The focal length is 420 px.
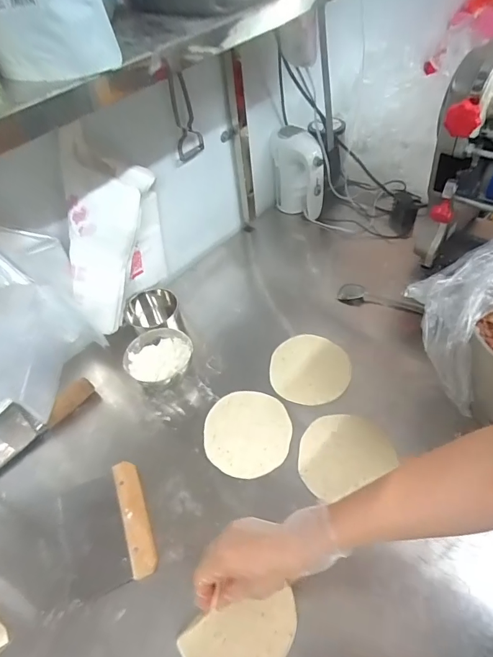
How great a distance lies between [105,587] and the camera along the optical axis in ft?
1.651

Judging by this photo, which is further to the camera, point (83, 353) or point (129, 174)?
point (83, 353)

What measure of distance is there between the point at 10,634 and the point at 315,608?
35.3 centimetres

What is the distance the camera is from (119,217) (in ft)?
2.076

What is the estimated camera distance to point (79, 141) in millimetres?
586

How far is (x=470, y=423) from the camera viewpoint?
601 mm

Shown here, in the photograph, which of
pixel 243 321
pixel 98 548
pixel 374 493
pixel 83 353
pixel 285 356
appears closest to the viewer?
pixel 374 493

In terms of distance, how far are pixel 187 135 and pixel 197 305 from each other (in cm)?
33.3

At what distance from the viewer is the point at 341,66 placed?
0.901 metres

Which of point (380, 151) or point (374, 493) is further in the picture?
point (380, 151)

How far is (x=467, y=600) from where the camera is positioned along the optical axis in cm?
46.4

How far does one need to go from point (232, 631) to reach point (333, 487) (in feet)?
0.659

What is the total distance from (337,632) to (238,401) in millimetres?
316

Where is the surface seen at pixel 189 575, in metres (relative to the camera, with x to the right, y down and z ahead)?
(-0.070, 0.304, 0.513)

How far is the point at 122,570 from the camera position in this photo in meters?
0.516

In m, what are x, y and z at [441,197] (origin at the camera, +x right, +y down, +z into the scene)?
(0.324, -0.217, 0.693)

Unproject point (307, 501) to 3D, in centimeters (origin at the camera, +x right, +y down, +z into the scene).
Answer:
(8.0, 22.6, 54.5)

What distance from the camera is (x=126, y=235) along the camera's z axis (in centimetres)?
64.6

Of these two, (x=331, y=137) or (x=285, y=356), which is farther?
(x=331, y=137)

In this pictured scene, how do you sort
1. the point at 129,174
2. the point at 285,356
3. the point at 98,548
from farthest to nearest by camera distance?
the point at 285,356, the point at 129,174, the point at 98,548

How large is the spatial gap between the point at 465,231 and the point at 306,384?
1.807 ft

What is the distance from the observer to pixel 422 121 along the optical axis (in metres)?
0.918

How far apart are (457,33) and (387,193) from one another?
48.5cm
